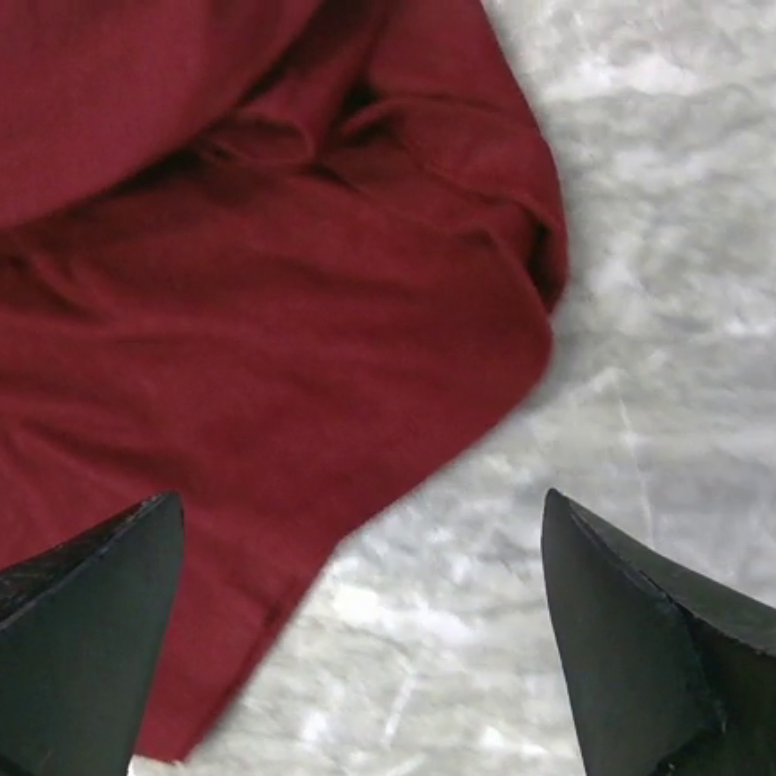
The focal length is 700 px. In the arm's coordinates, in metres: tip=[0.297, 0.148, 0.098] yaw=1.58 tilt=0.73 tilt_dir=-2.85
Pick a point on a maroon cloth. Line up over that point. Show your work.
Maroon cloth: at (223, 250)
Going straight down, the gripper lands at: (433, 437)
Error right in the picture ≈ -0.071 m
Error up in the picture ≈ 0.061 m
Picture right, in the arm's axes = (cos(yaw), sin(yaw)) = (cos(1.58), sin(1.58)) = (-0.009, 1.000)
Picture up, in the arm's axes = (-sin(yaw), cos(yaw)) = (-1.000, -0.009)
Move = error right · picture right + error up · picture up = -0.071 · (-0.009, 1.000) + 0.061 · (-1.000, -0.009) = (-0.060, -0.072) m
Target = tip + move = (0.297, 0.148) + (-0.060, -0.072) = (0.237, 0.076) m
Distance to move = √((-0.060)² + (-0.072)²) = 0.094 m
Lined up to begin with (within 0.02 m)? 0.094 ≥ 0.02, so no
